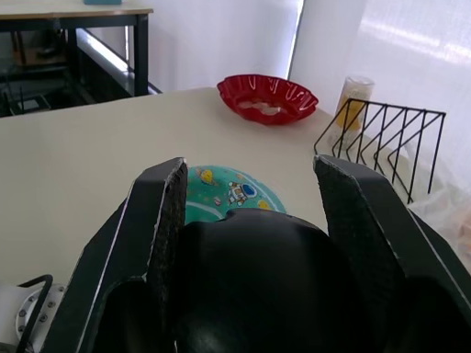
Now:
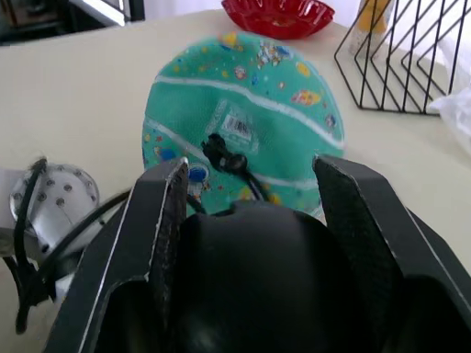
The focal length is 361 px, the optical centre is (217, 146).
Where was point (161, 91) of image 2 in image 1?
hidden
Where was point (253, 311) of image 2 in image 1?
on the gripper
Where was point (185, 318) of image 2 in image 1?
on the gripper
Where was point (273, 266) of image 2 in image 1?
on the gripper
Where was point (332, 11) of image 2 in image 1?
[316, 100]
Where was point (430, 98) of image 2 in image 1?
hidden
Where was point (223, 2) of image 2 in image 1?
[219, 85]
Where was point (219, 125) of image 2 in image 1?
hidden
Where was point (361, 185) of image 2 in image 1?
on the gripper
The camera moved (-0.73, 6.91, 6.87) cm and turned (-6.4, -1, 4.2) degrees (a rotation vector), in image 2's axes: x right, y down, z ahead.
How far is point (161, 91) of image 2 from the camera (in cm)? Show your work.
In image 1: hidden, so can't triangulate
Depth ~ 31.6 cm
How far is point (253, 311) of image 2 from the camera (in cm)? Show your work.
In image 1: it moves with the camera, so can't triangulate
Depth ~ 6.4 cm
